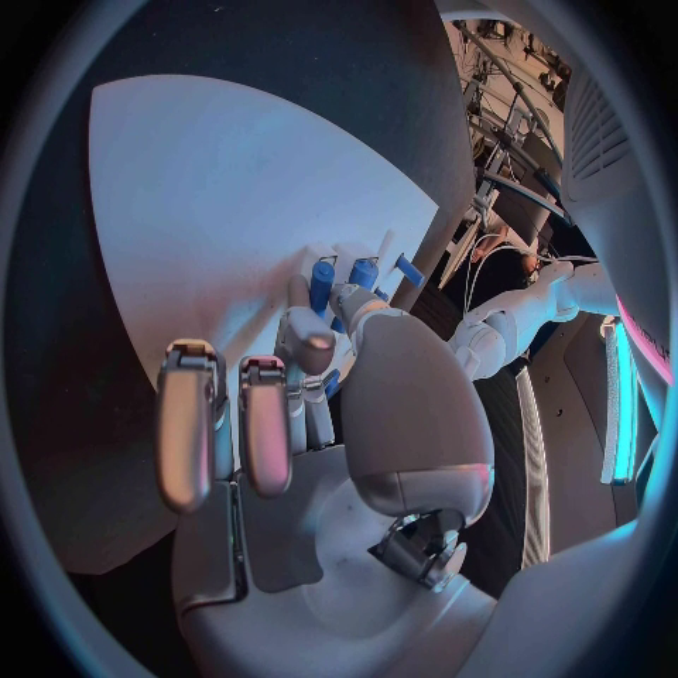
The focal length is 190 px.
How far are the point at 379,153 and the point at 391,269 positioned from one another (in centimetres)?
15.0

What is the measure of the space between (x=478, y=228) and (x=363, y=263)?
171.1 cm

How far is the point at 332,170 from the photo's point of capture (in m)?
0.098

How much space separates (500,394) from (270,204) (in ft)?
8.550

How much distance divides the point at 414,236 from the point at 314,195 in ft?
0.705

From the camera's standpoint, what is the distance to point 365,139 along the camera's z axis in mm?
98

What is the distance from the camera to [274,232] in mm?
97

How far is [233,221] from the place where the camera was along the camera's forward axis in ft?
0.250

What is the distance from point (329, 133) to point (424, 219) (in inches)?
9.10

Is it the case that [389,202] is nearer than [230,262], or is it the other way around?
[230,262]

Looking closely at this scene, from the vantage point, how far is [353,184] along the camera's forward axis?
11.6 cm

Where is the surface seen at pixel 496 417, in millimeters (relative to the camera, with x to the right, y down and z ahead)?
(1647, 644, 1443)

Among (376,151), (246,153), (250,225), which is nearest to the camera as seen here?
(246,153)

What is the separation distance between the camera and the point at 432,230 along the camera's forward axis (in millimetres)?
334

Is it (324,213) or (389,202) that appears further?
(389,202)

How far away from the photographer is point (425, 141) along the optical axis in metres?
0.141

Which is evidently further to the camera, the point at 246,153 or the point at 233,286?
the point at 233,286

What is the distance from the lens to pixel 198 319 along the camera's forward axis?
9.0 centimetres

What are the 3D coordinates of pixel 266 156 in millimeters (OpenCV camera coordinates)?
(-31, -66, 68)

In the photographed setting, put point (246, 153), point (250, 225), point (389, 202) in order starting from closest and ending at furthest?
1. point (246, 153)
2. point (250, 225)
3. point (389, 202)

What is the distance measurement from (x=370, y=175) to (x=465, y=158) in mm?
295

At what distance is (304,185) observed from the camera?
0.092m

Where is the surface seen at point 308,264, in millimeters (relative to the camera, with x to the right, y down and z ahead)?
(-17, -40, 126)
